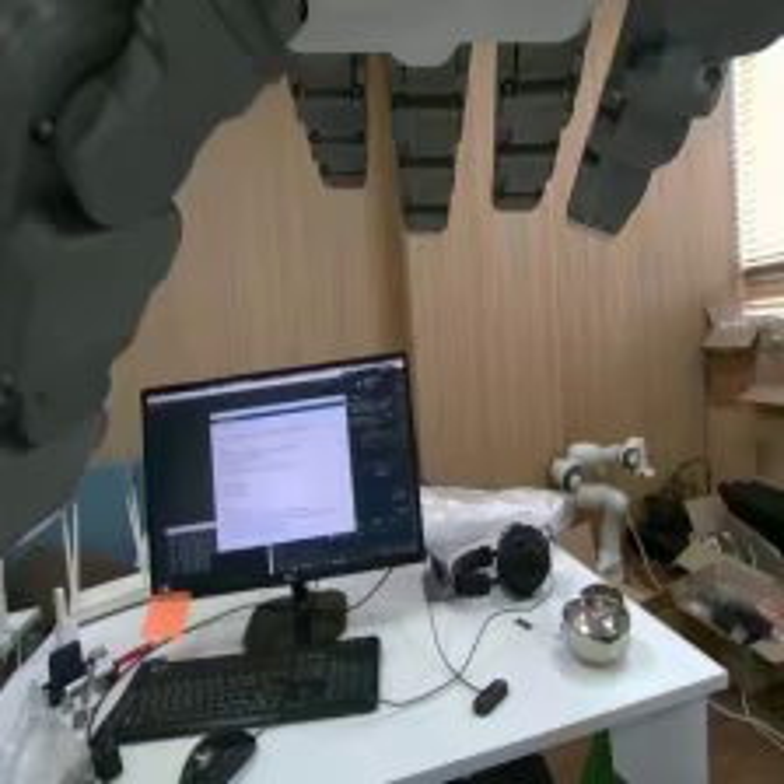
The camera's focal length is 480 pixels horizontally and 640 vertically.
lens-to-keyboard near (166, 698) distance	31 inches
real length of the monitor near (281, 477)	21 inches
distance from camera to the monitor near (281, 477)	38 inches
